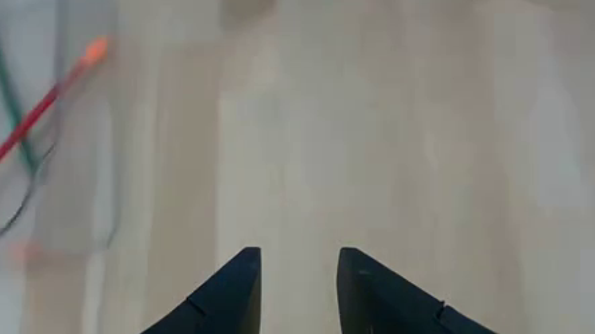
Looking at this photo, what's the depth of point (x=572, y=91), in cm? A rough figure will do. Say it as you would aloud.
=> Thirty centimetres.
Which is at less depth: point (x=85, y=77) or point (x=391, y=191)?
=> Point (x=391, y=191).
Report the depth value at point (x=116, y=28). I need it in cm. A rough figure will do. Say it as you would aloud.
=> Thirty-five centimetres.
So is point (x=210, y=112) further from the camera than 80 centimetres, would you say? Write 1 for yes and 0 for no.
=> 0
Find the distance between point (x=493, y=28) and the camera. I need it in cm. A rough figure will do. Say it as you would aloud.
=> Thirty-two centimetres.
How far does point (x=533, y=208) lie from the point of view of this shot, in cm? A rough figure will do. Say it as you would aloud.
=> Twenty-eight centimetres.
